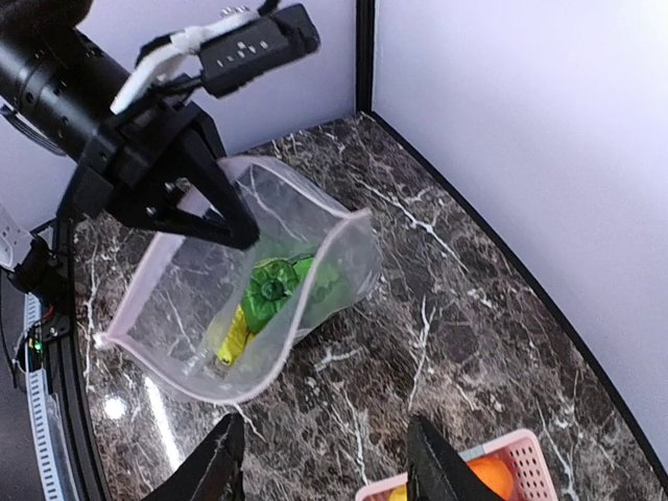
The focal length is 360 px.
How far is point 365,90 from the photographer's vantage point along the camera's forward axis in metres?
0.785

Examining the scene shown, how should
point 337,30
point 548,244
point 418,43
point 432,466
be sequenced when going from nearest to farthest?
point 432,466 < point 548,244 < point 418,43 < point 337,30

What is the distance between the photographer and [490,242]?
56.3 centimetres

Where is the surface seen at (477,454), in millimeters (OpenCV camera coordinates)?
(160, 212, 309)

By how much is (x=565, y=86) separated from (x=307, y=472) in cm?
58.3

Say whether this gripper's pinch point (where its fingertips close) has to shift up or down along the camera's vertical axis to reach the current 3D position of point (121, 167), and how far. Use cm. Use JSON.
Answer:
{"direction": "up", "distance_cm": 8.7}

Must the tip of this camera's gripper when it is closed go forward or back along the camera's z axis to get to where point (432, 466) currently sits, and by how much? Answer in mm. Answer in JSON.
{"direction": "back", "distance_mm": 26}

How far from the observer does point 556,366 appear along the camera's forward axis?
17.01 inches

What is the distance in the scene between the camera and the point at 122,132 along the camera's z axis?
0.420 ft

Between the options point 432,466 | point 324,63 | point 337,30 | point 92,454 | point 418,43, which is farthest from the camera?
point 324,63

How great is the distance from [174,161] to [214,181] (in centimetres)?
2.4

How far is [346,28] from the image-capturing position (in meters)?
0.663

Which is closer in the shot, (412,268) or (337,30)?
(412,268)

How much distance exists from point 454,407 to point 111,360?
0.502 m

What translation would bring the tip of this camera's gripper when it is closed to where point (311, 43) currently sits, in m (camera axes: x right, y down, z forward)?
(-0.006, -0.139, 0.040)

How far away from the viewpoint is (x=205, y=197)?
0.642 feet

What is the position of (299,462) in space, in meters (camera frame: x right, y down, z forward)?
(-0.031, 0.260, 0.387)

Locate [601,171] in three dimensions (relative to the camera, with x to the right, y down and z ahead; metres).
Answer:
(0.352, -0.101, 0.352)

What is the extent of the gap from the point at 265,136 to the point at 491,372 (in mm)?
656

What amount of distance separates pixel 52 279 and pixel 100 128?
544 millimetres

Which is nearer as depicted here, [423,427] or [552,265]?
[423,427]

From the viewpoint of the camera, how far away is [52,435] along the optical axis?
387 millimetres

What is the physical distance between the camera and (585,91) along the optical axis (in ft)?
1.076

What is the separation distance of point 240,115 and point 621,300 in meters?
0.768

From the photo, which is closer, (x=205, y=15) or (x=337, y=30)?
(x=205, y=15)

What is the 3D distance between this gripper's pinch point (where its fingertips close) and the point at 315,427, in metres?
0.362

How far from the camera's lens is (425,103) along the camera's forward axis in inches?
25.06
